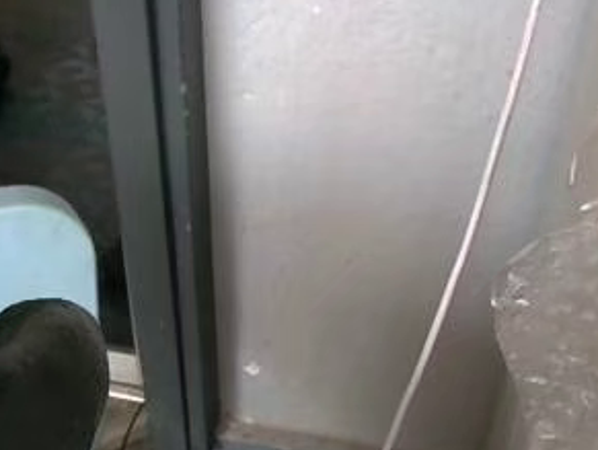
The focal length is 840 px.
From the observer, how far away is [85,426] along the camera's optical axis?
0.097m

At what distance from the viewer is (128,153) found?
2.563 ft

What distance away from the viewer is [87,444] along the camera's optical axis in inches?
3.93

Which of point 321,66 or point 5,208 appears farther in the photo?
point 321,66

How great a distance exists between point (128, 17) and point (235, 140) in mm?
163

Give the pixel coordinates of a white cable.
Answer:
[475, 220]

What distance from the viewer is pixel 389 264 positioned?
84.9cm

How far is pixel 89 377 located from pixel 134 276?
765mm

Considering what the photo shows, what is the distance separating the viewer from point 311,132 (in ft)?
2.622

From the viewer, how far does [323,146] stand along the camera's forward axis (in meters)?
0.804

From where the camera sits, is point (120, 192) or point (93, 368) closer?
point (93, 368)

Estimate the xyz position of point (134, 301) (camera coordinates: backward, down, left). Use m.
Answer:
(-0.869, 0.080, 0.171)

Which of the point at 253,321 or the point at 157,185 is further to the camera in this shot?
the point at 253,321

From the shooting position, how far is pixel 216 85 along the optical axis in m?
0.794

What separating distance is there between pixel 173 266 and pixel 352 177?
7.94 inches

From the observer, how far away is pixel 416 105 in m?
0.761

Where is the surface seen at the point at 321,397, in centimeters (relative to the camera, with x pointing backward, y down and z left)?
(-95.8, 20.2, -2.7)

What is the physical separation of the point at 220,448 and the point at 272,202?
0.331 meters
